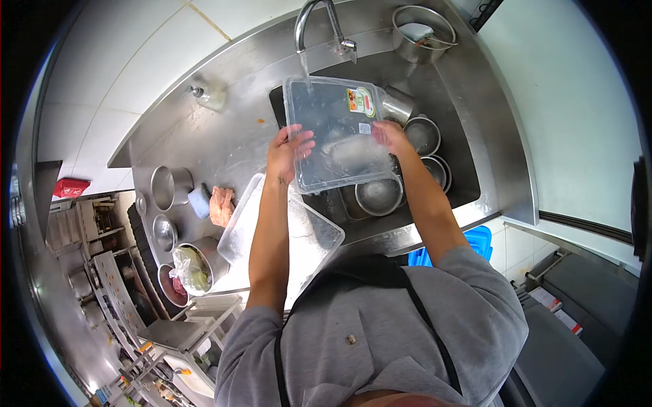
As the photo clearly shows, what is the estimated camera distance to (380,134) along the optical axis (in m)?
0.576

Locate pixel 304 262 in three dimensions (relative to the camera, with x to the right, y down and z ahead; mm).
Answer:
(-72, 155, 582)

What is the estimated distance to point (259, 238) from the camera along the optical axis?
0.395m

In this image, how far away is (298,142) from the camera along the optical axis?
45.3cm

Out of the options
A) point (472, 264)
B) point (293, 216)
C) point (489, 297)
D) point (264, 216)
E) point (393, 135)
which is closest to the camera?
point (489, 297)

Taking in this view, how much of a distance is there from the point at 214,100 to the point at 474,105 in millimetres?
781

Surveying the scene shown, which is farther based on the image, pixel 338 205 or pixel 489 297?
pixel 338 205

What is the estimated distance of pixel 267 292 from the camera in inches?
13.78

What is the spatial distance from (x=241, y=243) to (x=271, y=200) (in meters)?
0.307

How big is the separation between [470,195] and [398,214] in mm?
307

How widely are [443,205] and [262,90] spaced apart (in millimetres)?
595

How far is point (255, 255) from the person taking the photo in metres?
0.387

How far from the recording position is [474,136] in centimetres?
47.8

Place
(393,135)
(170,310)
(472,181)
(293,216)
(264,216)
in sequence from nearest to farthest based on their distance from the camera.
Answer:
1. (264,216)
2. (393,135)
3. (293,216)
4. (472,181)
5. (170,310)

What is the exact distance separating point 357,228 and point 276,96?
1.745 ft

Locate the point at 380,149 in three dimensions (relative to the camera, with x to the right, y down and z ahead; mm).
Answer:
(149, -177, 586)

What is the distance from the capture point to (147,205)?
680 mm

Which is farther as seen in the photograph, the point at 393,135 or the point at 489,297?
the point at 393,135

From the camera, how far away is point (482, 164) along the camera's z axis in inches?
19.22

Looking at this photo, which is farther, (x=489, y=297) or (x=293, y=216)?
(x=293, y=216)

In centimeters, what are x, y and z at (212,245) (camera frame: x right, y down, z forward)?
(-39.6, 12.3, 61.6)

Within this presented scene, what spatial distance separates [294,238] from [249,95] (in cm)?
46.0

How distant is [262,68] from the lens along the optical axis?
518mm
